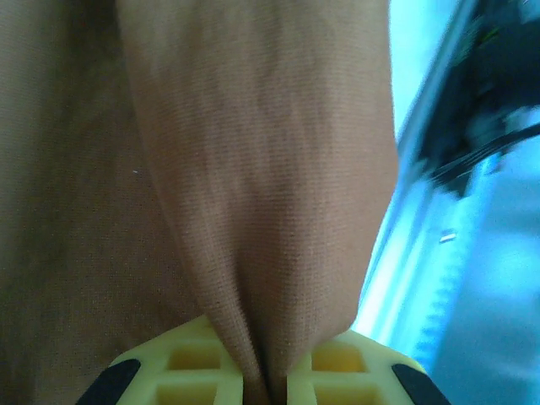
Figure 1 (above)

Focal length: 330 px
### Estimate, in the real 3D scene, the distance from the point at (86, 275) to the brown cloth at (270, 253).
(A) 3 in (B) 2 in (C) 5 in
(A)

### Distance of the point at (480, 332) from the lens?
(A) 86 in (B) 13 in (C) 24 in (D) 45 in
(B)

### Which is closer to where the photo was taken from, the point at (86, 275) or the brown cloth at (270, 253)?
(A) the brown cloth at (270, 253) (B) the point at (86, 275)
(A)

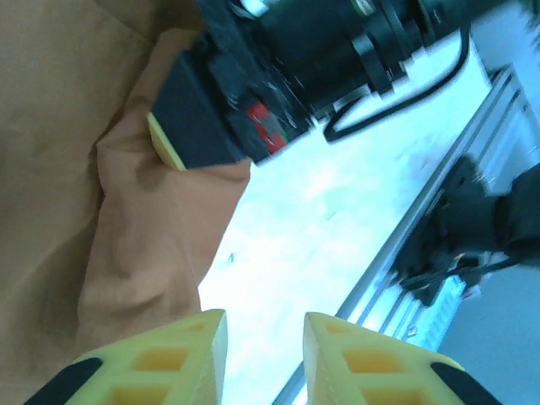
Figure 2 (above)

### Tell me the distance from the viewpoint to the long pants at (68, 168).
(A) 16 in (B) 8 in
(B)

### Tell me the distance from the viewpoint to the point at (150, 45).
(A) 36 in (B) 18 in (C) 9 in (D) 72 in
(C)

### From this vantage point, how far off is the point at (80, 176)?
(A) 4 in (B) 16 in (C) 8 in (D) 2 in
(C)

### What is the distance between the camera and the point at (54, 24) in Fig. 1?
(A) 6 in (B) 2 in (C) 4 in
(C)

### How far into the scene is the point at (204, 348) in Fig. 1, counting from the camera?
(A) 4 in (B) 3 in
(B)

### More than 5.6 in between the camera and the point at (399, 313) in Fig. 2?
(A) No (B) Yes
(B)

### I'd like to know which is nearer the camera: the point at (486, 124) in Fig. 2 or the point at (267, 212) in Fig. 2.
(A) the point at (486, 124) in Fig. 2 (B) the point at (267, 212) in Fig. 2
(B)

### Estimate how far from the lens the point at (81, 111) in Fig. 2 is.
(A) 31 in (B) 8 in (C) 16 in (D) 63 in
(B)

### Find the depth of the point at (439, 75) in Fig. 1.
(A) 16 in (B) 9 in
(B)

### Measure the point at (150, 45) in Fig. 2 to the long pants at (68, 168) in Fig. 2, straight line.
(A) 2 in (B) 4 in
(B)

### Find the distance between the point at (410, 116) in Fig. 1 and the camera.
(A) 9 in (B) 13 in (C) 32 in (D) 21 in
(A)

